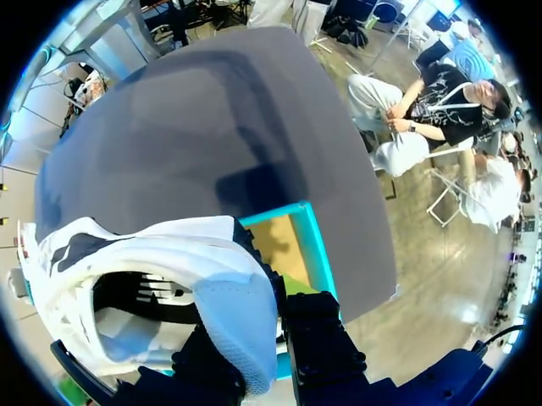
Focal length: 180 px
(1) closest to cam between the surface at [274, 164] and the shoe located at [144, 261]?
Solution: The shoe located at [144, 261], it seems.
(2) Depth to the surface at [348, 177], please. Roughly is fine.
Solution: 38 cm, roughly.
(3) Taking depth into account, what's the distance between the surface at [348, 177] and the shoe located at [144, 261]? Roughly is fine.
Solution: Straight line: 40 cm.
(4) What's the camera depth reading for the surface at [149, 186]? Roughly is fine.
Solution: The depth is 36 cm.
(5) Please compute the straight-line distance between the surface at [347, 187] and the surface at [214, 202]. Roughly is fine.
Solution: Approximately 29 cm.
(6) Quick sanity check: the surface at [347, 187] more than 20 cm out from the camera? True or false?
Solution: true
